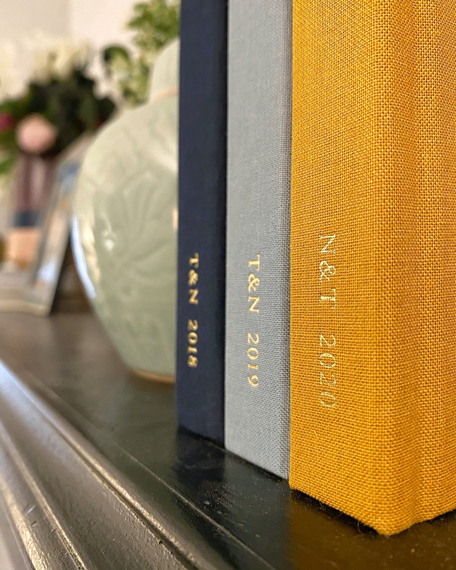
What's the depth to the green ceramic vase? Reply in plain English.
Around 42.6cm.
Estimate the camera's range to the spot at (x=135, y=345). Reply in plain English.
44.7cm from the camera.
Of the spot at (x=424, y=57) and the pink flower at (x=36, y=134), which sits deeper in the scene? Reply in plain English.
The pink flower at (x=36, y=134) is farther.
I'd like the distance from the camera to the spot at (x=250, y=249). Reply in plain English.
About 35.6cm from the camera.
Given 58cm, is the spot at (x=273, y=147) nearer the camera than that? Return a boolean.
True
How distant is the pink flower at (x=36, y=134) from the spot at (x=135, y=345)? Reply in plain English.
Approximately 45.2cm.
